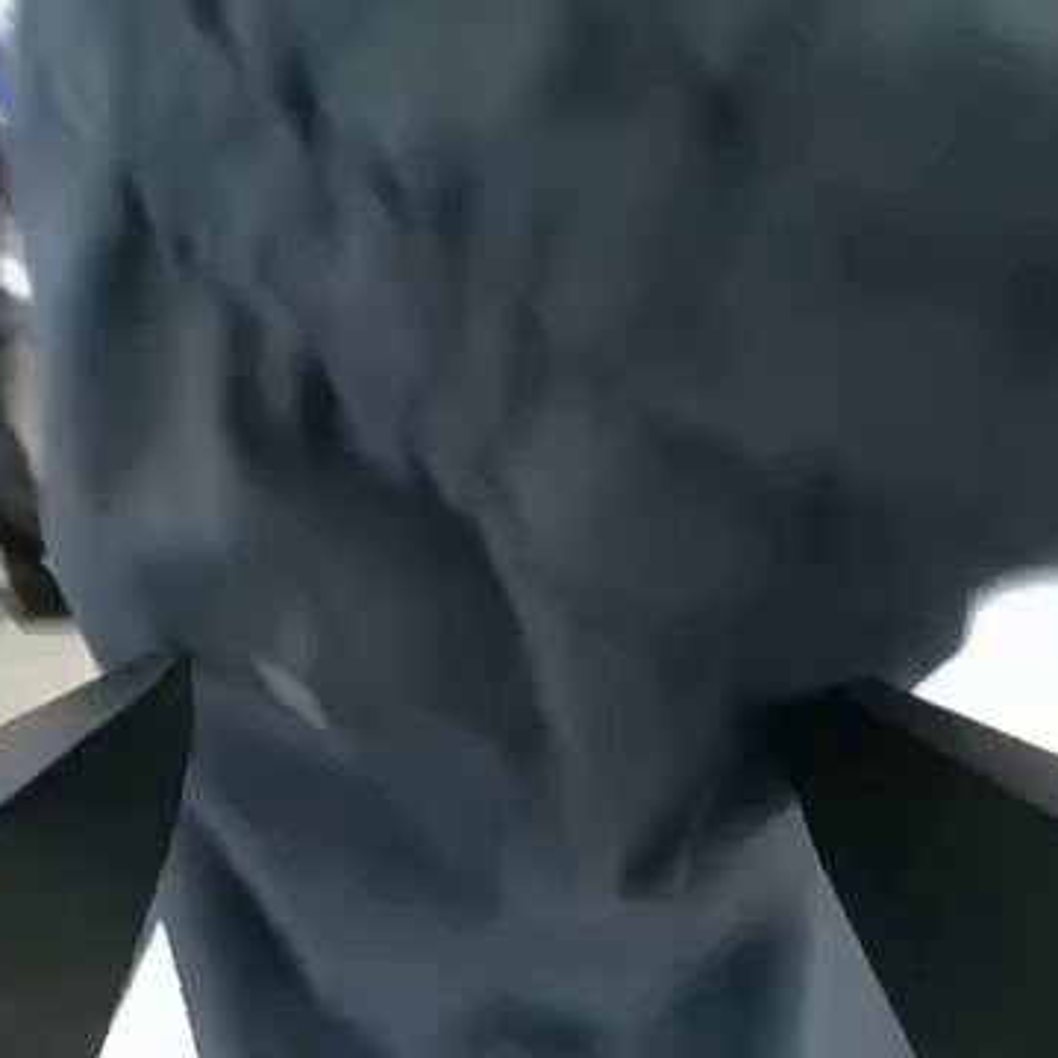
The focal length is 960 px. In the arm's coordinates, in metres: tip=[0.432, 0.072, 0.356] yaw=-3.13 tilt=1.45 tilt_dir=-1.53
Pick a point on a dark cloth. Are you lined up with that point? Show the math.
Dark cloth: pixel (621, 333)
Spot straight below the gripper: (486, 695)
Error right in the picture ≈ 0.019 m
Error up in the picture ≈ -0.010 m (measured parallel to the ground, though from here the point appears above the landing spot)
Picture right, in the arm's axes = (cos(yaw), sin(yaw)) = (cos(-3.13), sin(-3.13)) = (-1.000, -0.012)
Picture up, in the arm's axes = (-sin(yaw), cos(yaw)) = (0.012, -1.000)
Move = error right · picture right + error up · picture up = 0.019 · (-1.000, -0.012) + (-0.010) · (0.012, -1.000) = (-0.019, 0.010) m
New position = tip + move = (0.432, 0.072) + (-0.019, 0.010) = (0.413, 0.082) m
Distance to move = √((-0.019)² + 0.010²) = 0.021 m
Lined up (within 0.02 m)? 0.021 ≥ 0.02, so no
